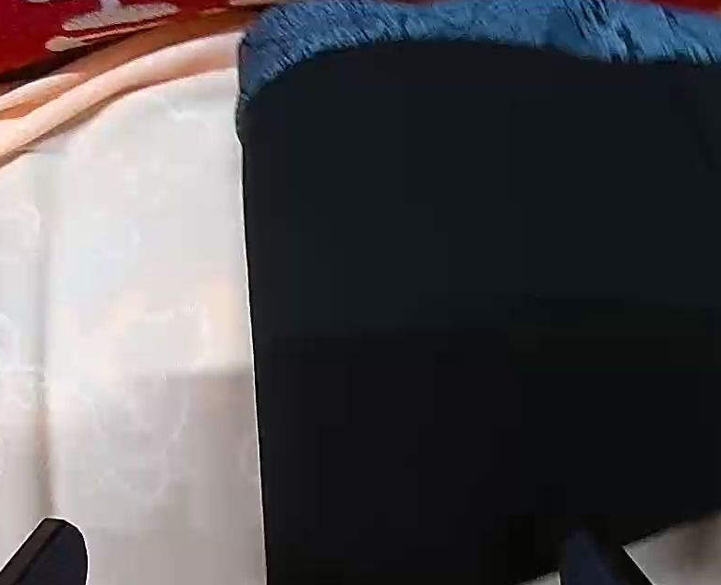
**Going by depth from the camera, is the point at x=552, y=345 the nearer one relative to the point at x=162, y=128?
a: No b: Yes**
b

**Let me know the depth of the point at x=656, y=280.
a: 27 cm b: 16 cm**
b

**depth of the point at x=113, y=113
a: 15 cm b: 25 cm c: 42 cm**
b

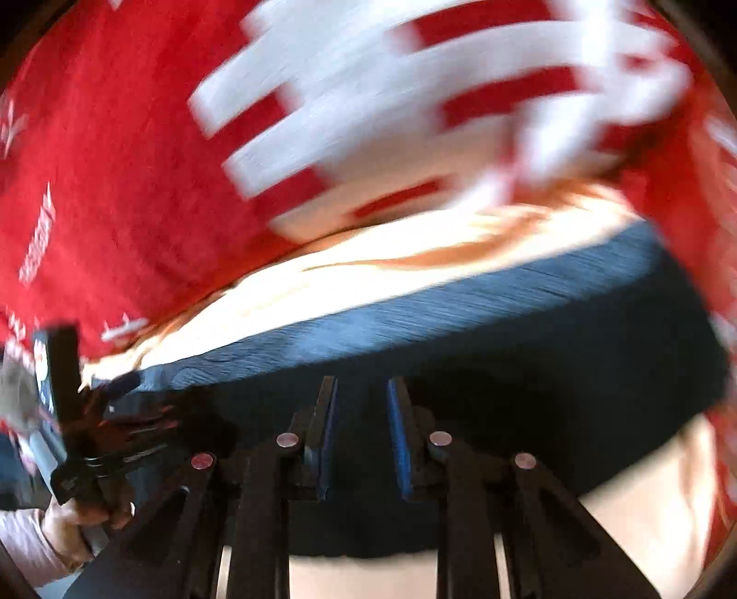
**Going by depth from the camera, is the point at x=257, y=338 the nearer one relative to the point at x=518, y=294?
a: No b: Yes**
a

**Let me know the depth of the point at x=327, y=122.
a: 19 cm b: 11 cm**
b

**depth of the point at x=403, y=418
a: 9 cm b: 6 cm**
a

